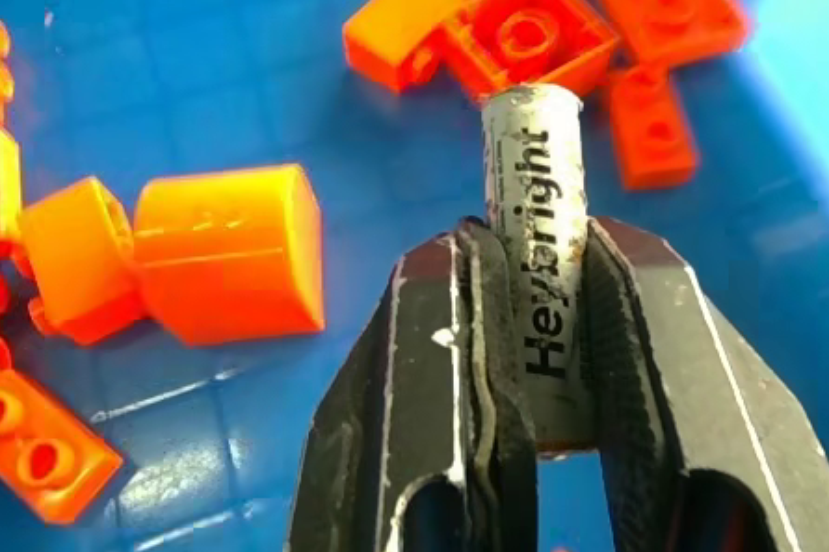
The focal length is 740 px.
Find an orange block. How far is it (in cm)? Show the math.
Pixel: (227, 244)
Opposite edges: (138, 267), (319, 246)
Apparent size = √((319 - 138)² + (267 - 246)²) = 182 px
Physical size ≈ 3.7 cm
Distance from the camera = focal length × physical size / apparent size = 740 × 3.7 / 182 = 15.0 cm
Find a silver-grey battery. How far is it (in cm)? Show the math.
Pixel: (538, 209)
Opposite edges: (531, 85), (546, 449)
Apparent size = √((546 - 531)² + (449 - 85)²) = 364 px
Physical size ≈ 4.6 cm
Distance from the camera = focal length × physical size / apparent size = 740 × 4.6 / 364 = 9.4 cm
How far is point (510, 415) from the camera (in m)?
0.07
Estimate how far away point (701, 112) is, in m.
0.19
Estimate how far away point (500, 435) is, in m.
0.06
